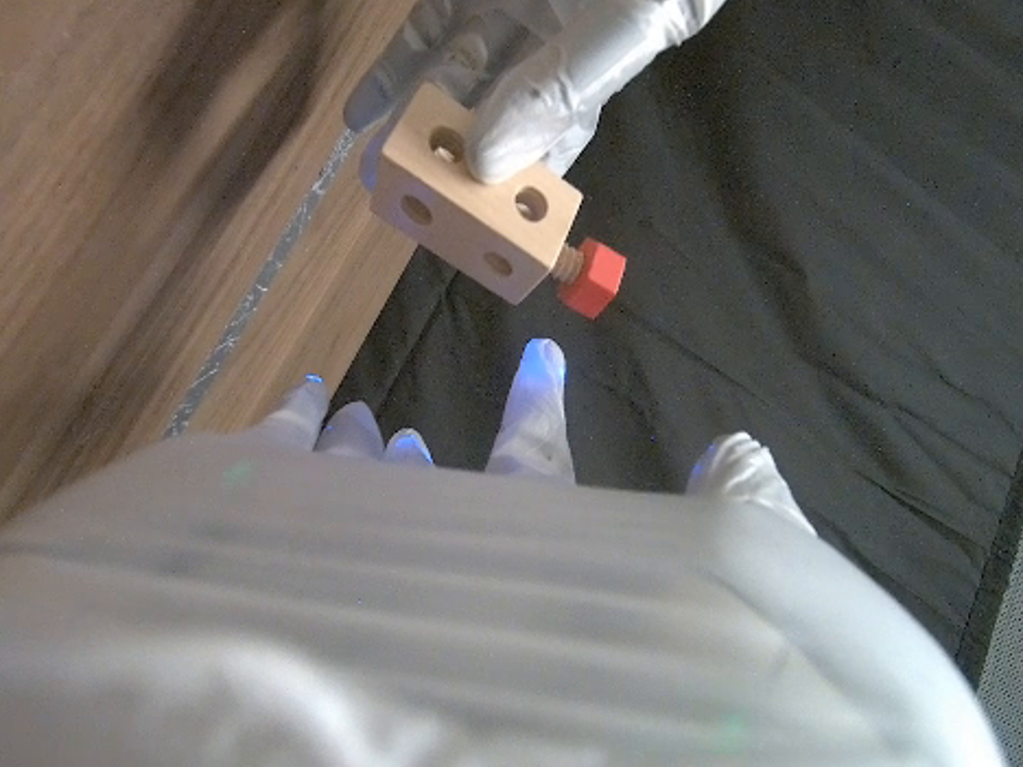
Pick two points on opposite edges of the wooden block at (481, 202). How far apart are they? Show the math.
Actual size ≈ 6.4 cm
Edge pixels: (387, 137), (558, 255)
Size in pixels = √((558 − 387)² + (255 − 137)²) = 208 px
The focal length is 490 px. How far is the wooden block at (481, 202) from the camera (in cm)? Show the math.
Distance = focal length × actual size ÷ size in pixels = 490 × 6.4 ÷ 208 = 15.1 cm
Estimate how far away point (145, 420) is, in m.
0.25
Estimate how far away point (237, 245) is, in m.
0.25
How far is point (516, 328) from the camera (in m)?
0.58
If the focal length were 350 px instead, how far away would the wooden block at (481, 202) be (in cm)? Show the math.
Distance = focal length × actual size ÷ size in pixels = 350 × 6.4 ÷ 208 = 10.8 cm
